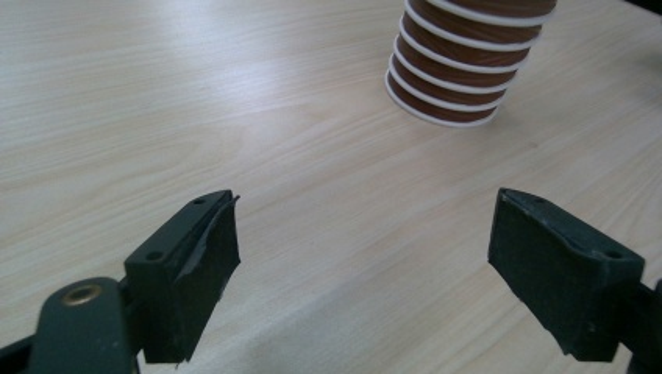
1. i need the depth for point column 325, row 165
I'd say 7.9 in.
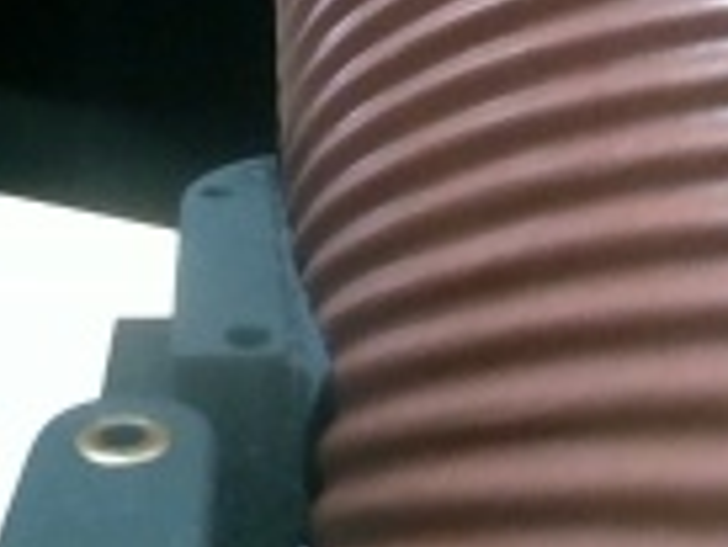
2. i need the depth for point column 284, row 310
I'd say 3.5 in.
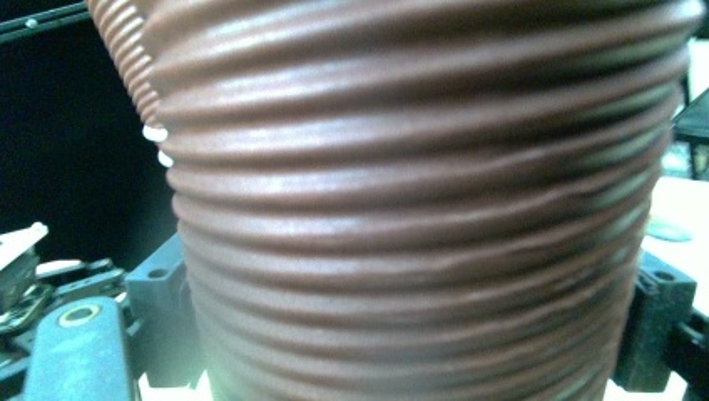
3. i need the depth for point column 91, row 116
I'd say 41.6 in.
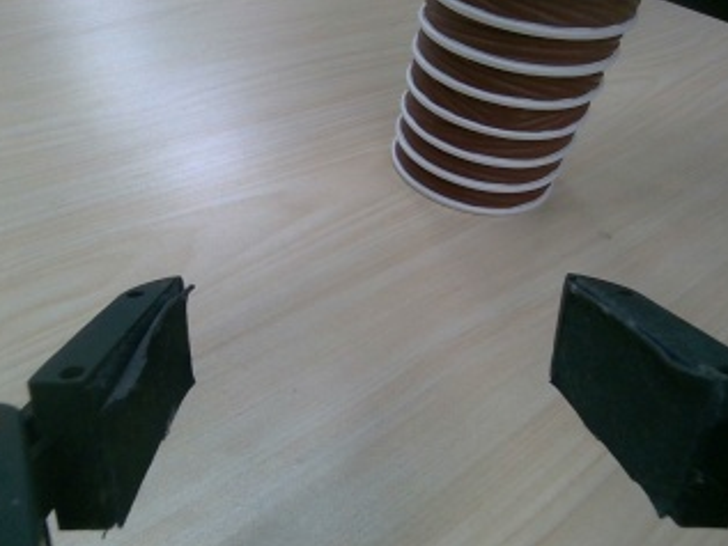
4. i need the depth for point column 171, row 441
I'd say 6.1 in.
